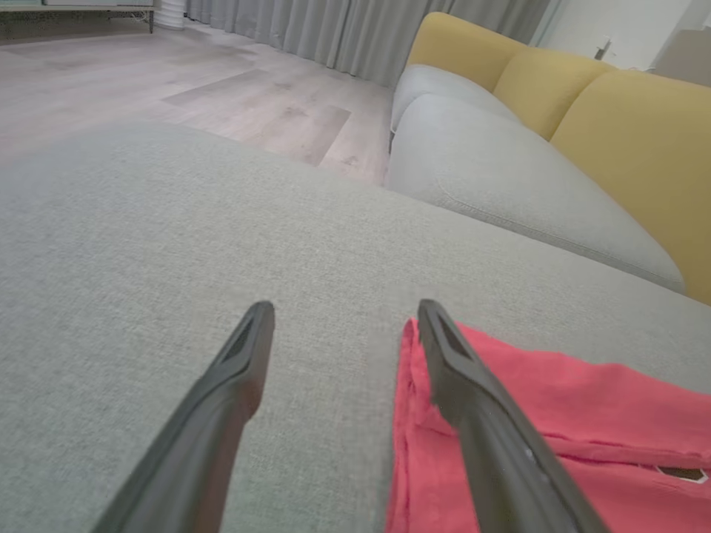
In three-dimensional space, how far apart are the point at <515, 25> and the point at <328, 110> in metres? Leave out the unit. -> 2.14
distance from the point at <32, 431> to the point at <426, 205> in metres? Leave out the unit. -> 0.41
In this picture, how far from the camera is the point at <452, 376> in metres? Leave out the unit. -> 0.08
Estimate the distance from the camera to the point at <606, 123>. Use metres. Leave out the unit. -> 1.22
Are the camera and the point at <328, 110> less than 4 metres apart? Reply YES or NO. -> YES
